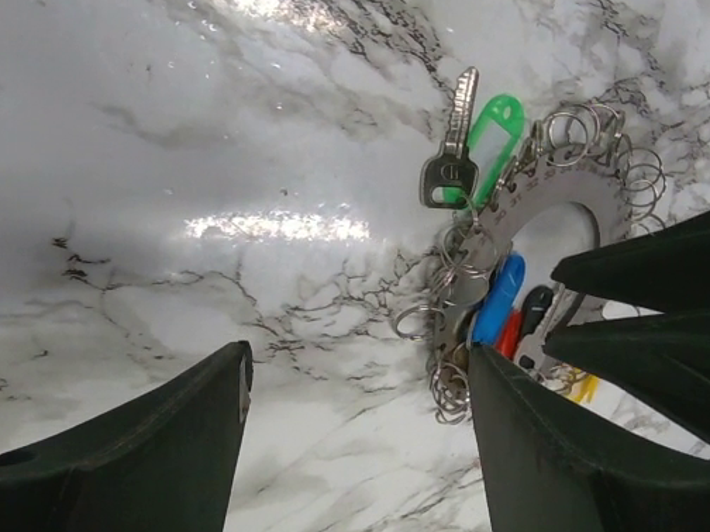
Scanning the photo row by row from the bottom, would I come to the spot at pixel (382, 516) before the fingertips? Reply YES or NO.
YES
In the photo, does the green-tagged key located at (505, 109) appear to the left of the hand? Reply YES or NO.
NO
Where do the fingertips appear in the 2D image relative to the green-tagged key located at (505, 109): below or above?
below
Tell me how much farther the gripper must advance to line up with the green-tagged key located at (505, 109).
around 11.1cm
